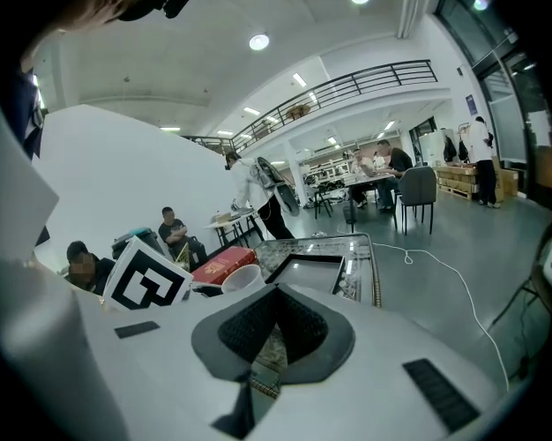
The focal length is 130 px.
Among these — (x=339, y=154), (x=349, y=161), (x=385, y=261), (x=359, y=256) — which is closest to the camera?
(x=359, y=256)

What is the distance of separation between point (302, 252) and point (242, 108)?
5.702m

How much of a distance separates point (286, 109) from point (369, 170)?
3593mm

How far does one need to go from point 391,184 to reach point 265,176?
1.923 m

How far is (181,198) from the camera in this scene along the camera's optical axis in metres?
2.048

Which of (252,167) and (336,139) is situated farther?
(336,139)

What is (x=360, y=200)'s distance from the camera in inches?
99.16

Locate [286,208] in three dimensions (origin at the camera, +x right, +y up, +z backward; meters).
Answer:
(0.115, 0.136, -1.507)

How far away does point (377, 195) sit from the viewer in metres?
2.287

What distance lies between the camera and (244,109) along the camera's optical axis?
160.22 inches

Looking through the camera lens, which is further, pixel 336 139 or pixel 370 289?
pixel 336 139

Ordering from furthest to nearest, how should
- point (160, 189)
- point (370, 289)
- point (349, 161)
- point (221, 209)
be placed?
point (349, 161) > point (221, 209) > point (160, 189) > point (370, 289)

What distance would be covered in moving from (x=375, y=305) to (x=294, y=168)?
4089 mm

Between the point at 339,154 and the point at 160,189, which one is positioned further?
the point at 339,154

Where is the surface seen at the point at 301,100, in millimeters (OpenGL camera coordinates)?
(775, 3719, -3240)

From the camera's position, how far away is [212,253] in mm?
2443

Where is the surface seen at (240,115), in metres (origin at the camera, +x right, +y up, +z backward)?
(-1.381, 4.033, -4.269)

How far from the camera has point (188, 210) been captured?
214.4 cm

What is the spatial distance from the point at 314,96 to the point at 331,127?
1091 millimetres

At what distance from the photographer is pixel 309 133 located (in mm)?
3619

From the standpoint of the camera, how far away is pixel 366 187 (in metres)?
2.320

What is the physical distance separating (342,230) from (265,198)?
4.276 ft

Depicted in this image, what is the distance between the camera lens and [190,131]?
13.626ft
